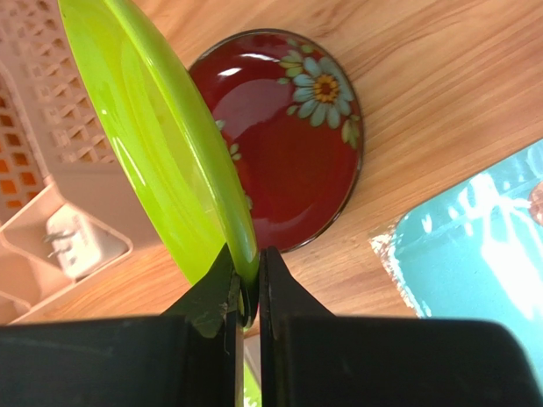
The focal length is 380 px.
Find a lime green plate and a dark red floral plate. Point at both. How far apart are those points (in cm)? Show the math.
Lime green plate: pixel (148, 132), depth ≈ 17.9 cm
Dark red floral plate: pixel (289, 158), depth ≈ 27.0 cm
Difference in the image plane ≈ 7.5 cm
Depth difference = 27.0 - 17.9 = 9.1 cm
Total distance = √(difference in the image plane² + depth difference²) = √(7.5² + 9.1²) = 11.8 cm
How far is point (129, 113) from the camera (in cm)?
18.1
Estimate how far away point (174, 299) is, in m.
0.34
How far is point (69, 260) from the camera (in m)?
0.31
